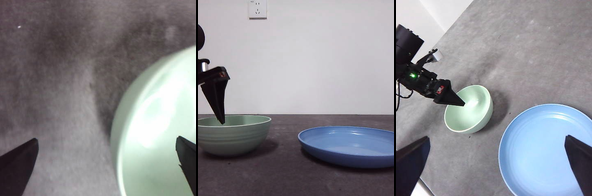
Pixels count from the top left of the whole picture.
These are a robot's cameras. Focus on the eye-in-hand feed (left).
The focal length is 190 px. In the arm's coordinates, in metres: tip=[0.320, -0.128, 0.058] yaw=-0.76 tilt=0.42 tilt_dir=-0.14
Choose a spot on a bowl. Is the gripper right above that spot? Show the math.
Bowl: pixel (179, 121)
Going straight down, the gripper lands at: (109, 142)
Gap right in the picture: about 0.083 m
Gap up in the picture: about -0.001 m
Picture right, in the arm's axes = (cos(yaw), sin(yaw)) = (cos(-0.76), sin(-0.76)) = (0.725, -0.689)
Picture up, in the arm's axes = (-sin(yaw), cos(yaw)) = (0.689, 0.725)
Move = gap right * picture right + gap up * picture up = 0.083 * (0.725, -0.689) + (-0.001) * (0.689, 0.725) = (0.059, -0.058) m
New position = tip + move = (0.320, -0.128) + (0.059, -0.058) = (0.379, -0.186) m
Distance to move = sqrt(0.059^2 + (-0.058)^2) = 0.083 m
Lined up (within 0.02 m)? 0.083 >= 0.02, so no
